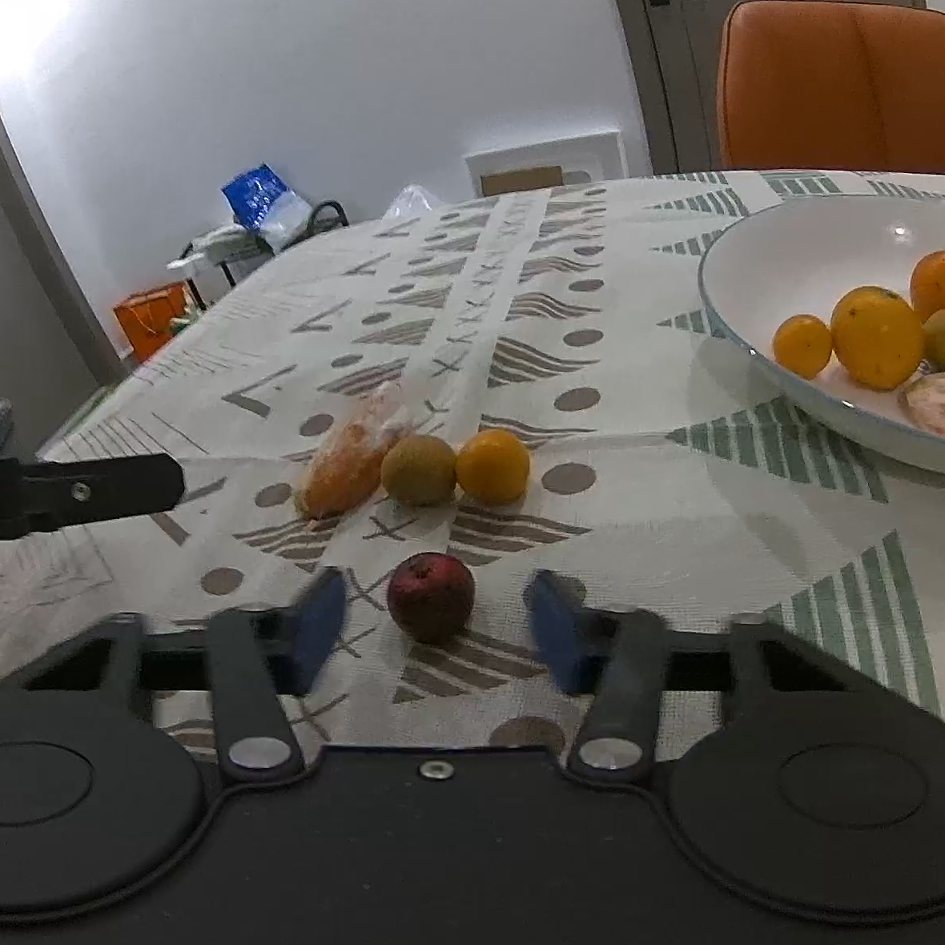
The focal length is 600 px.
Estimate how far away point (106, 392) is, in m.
2.56
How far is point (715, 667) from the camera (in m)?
0.08
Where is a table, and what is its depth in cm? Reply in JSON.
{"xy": [701, 551], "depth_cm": 16.3}
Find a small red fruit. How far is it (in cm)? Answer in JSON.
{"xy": [429, 599], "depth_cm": 15.8}
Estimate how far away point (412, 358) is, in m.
0.29
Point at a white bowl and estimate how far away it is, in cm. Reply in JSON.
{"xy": [733, 271], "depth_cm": 22.6}
